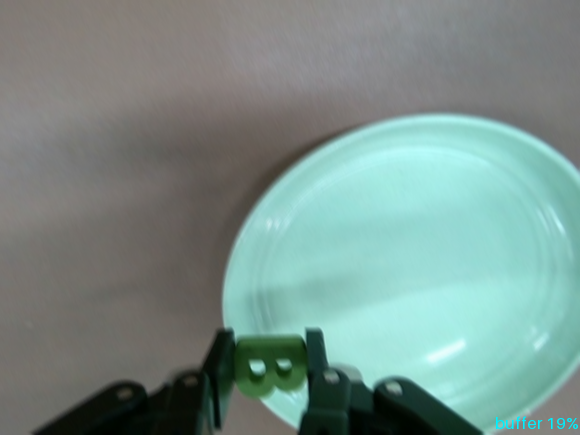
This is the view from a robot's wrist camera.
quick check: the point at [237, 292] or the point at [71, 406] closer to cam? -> the point at [237, 292]
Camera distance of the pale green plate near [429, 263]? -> 20 cm
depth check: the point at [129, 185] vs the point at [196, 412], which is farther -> the point at [129, 185]
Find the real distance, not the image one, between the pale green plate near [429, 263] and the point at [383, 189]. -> 5 cm
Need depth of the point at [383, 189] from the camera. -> 19 cm
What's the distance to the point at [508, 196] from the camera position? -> 19 cm
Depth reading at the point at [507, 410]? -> 21 cm
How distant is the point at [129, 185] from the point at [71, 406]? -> 16 cm
